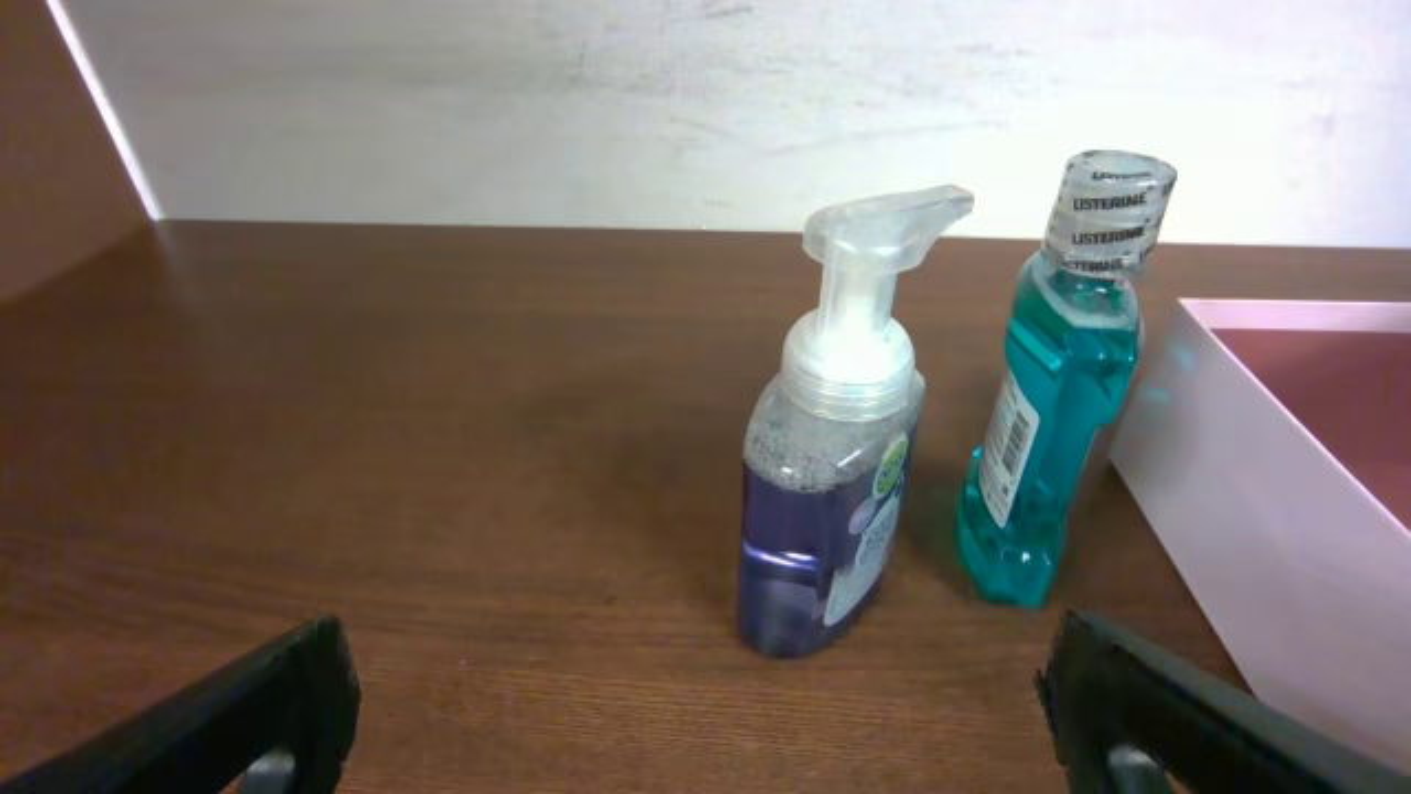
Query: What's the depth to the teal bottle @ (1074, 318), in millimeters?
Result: 233 mm
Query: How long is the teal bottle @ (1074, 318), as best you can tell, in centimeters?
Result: 17.3 cm
